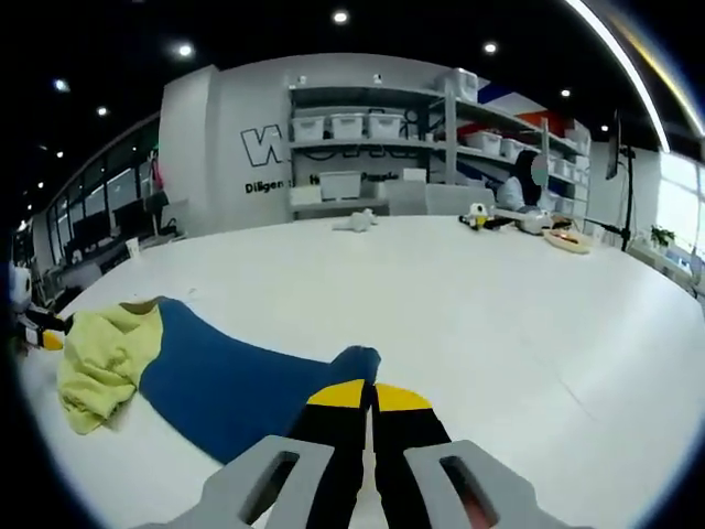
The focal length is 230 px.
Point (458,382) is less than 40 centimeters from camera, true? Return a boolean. True
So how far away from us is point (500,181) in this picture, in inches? 106.8 inches.
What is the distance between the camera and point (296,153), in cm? 220.7 centimeters.
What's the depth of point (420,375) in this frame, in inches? 8.0 inches.
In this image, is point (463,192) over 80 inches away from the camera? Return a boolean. False
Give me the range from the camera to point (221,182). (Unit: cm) 213.3 centimeters.
